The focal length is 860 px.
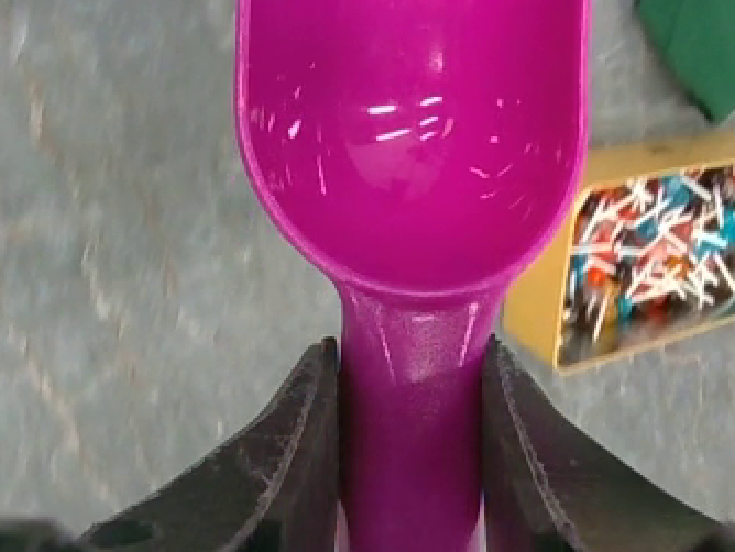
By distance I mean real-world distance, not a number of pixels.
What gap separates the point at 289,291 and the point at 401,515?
31.2cm

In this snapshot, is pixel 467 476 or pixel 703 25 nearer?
pixel 467 476

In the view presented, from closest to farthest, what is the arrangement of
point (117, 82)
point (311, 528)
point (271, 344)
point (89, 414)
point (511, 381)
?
point (311, 528) < point (511, 381) < point (117, 82) < point (89, 414) < point (271, 344)

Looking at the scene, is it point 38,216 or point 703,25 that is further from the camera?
point 703,25

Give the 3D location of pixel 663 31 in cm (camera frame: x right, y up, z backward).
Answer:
(16.8, 13.8, -47.2)

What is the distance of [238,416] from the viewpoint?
1.489 ft

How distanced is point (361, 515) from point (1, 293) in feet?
0.928

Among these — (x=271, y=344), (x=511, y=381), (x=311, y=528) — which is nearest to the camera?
(x=311, y=528)

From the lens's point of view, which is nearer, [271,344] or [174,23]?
[174,23]

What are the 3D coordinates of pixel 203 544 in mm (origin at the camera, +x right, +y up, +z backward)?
(-13, -22, -72)

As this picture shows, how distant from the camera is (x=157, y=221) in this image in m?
0.390

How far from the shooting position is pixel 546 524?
0.246 feet

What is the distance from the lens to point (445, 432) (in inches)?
5.16

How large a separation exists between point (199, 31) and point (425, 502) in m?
0.282

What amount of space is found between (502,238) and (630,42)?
39.3 centimetres

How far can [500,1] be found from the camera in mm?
138

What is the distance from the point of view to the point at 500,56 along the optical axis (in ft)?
0.456

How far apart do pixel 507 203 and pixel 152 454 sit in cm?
34.2

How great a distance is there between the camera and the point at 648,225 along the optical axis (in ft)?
1.711

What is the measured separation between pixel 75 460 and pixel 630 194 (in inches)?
13.15

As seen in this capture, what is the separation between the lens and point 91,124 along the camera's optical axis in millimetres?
359

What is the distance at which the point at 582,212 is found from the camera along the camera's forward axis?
48.9 centimetres

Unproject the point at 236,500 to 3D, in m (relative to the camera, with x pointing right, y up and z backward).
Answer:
(-0.013, -0.022, -0.086)
